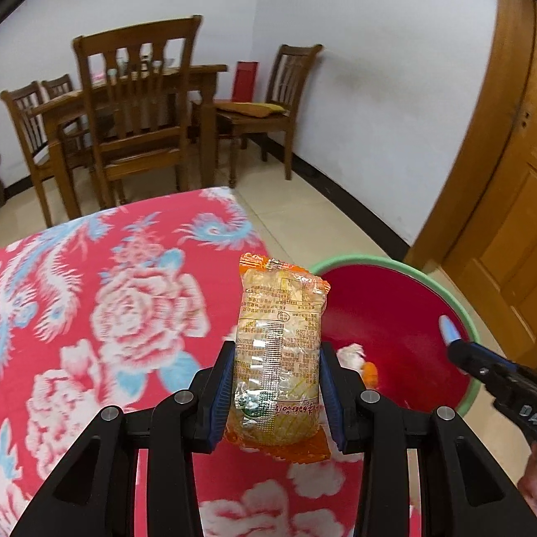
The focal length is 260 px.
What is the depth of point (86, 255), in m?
0.241
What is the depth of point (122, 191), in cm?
113.5
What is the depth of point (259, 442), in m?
0.095
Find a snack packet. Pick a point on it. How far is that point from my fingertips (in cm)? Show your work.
Where the fingertips would meet: pixel (279, 348), depth: about 13.1 cm
Snack packet: pixel (275, 405), depth: about 9.7 cm
Forward = object depth - fingertip depth = 9.7 - 13.1 = -3.4 cm
Right of the fingertips: about -0.2 cm
Down from the fingertips: about 1.6 cm
Distance = sqrt(forward^2 + right^2 + down^2) = sqrt((-3.4)^2 + (-0.2)^2 + 1.6^2) = 3.8 cm
